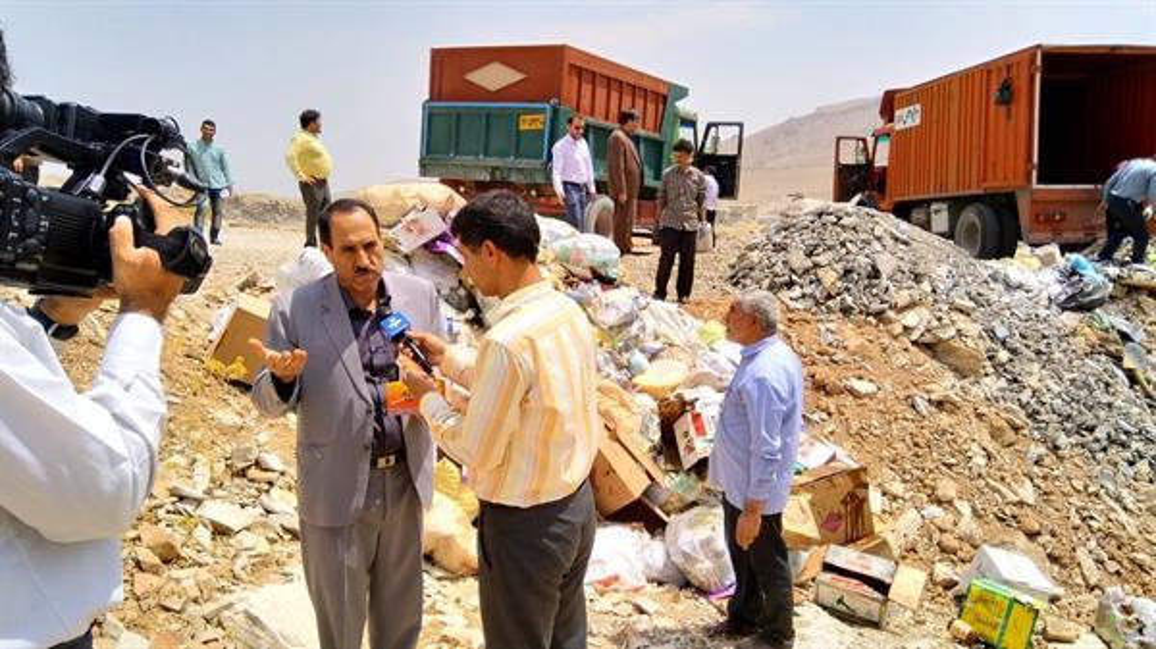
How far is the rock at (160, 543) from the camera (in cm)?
358.4
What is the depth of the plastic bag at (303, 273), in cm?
481.2
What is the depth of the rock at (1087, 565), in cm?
545.7
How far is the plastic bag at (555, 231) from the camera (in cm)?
733.2
